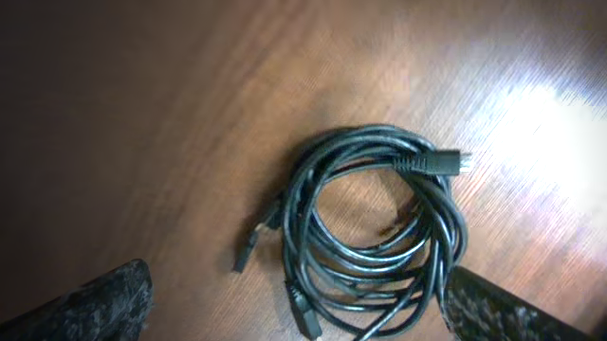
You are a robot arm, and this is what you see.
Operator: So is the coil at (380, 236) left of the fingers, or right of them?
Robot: Pretty sure it's right.
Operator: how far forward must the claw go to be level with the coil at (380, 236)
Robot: That'd be 4.3 inches.
